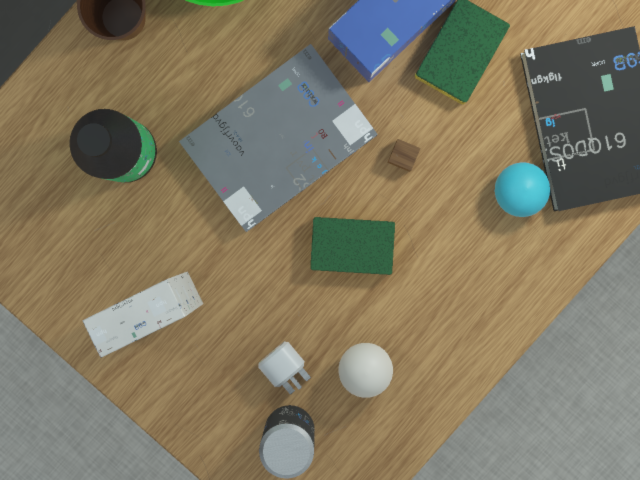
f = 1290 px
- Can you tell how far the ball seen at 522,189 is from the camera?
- Close to 4.3 feet.
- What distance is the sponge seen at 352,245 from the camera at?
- Maybe 4.4 feet.
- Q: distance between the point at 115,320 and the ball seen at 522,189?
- roughly 1.4 feet
